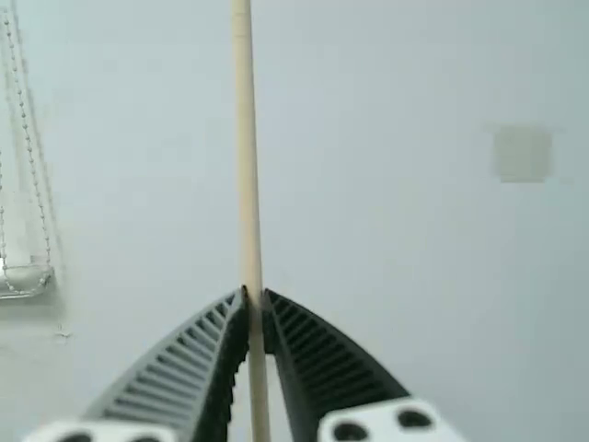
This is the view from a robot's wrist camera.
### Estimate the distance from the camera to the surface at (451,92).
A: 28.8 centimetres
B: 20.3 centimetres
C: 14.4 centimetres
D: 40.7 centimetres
D: 40.7 centimetres

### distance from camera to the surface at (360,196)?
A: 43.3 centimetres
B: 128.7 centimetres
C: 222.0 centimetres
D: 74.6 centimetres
A: 43.3 centimetres

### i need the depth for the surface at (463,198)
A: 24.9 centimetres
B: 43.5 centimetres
B: 43.5 centimetres

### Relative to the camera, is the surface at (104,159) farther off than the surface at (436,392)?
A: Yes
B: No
B: No

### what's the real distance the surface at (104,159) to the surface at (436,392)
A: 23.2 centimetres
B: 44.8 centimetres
B: 44.8 centimetres

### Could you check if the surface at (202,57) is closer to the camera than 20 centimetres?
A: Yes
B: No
B: No

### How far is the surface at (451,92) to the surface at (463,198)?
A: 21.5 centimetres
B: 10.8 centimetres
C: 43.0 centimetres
B: 10.8 centimetres

